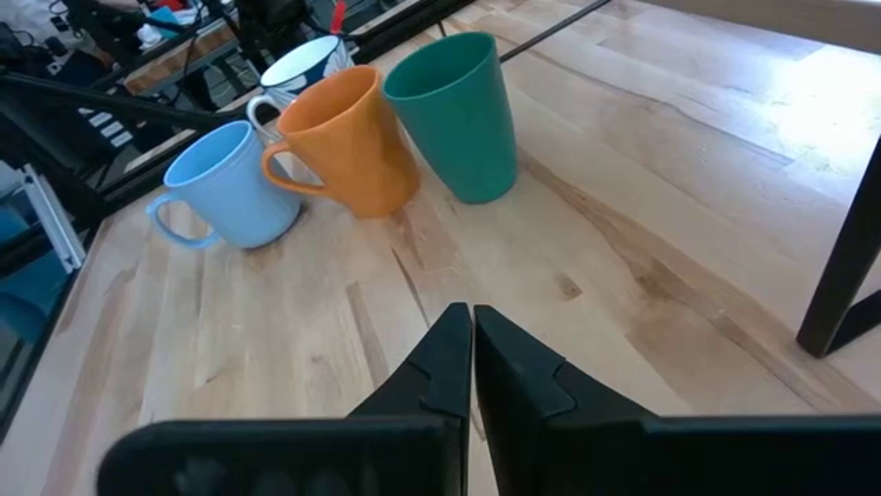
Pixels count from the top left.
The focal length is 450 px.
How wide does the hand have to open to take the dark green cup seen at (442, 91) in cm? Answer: 6.9
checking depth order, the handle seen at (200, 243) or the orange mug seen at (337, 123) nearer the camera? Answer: orange mug
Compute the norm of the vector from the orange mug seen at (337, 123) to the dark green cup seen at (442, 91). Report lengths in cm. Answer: 8.6
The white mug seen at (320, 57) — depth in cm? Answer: 38.8
